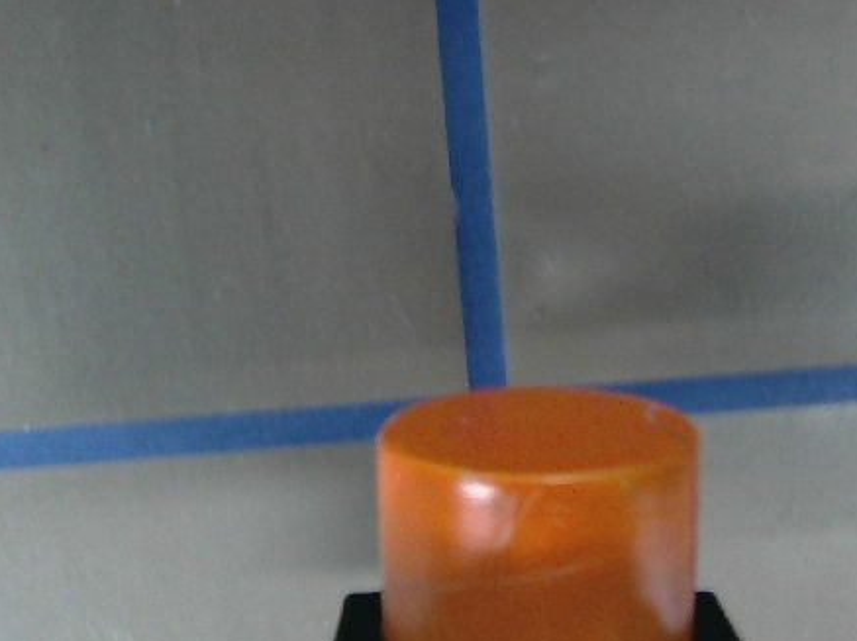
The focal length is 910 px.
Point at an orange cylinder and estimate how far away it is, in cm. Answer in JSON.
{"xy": [538, 508], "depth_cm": 12.5}
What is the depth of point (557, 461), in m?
0.129
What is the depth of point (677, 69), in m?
0.216
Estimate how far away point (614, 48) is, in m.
0.215
